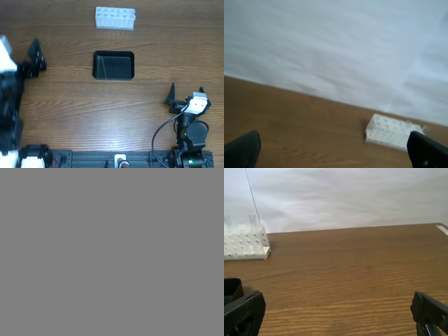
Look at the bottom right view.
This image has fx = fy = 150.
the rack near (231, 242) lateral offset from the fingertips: Left: 301mm
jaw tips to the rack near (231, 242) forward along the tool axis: 306mm
